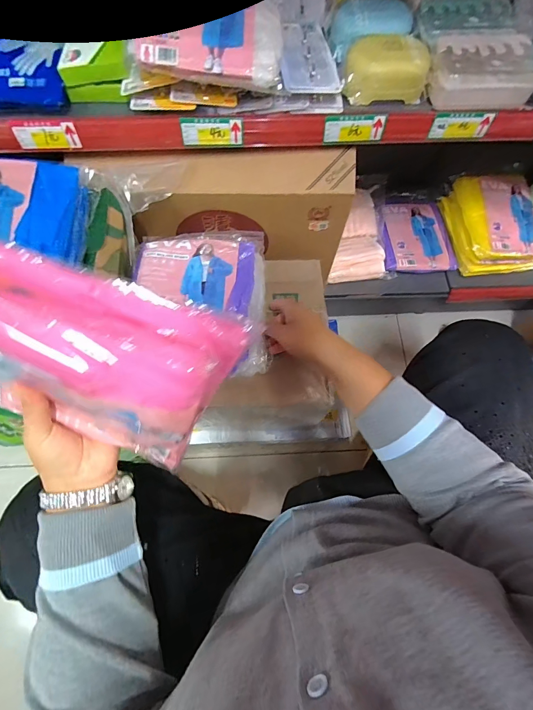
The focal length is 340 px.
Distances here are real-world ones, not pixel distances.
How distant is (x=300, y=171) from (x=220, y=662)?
0.604 metres

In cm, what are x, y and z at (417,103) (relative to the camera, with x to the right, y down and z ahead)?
(22.3, -37.1, 49.8)

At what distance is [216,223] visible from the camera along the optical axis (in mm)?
599

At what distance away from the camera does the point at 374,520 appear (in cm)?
36.0

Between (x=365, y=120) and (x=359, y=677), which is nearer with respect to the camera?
(x=359, y=677)

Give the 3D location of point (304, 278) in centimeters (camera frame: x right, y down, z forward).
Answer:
(6.1, -12.3, 54.2)

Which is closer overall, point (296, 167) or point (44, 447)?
point (44, 447)

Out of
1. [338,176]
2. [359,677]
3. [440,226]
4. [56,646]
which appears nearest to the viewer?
[359,677]

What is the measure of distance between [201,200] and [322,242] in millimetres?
234

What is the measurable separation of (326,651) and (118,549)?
7.72 inches

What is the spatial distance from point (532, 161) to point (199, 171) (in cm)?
79.7

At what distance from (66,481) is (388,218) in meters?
0.878

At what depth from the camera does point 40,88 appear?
45.9 centimetres

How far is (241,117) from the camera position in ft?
1.578

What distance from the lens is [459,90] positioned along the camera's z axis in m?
0.469

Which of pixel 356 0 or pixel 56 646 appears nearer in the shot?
pixel 56 646

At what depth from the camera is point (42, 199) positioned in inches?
16.33

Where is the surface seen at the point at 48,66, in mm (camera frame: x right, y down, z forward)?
(-296, -391, 457)

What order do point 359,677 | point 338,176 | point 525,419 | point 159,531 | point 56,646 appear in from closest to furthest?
1. point 359,677
2. point 56,646
3. point 159,531
4. point 525,419
5. point 338,176

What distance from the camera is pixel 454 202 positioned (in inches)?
32.38

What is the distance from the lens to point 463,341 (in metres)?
0.497

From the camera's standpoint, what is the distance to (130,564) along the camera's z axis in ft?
1.019

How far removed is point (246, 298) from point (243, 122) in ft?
0.835
